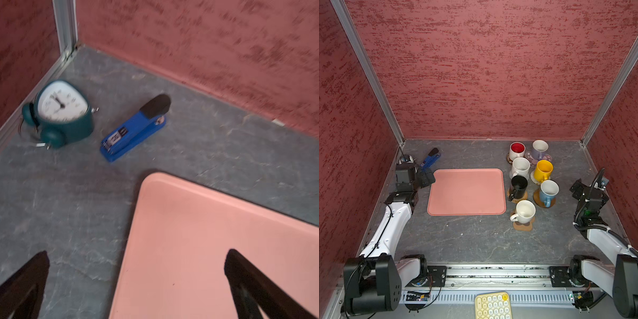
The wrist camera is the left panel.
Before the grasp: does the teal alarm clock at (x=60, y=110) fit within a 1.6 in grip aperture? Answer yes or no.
No
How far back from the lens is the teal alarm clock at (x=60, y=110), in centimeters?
27.6 cm
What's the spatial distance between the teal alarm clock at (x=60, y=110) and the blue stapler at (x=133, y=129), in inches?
4.6 in
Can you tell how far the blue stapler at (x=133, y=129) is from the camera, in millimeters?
296 mm
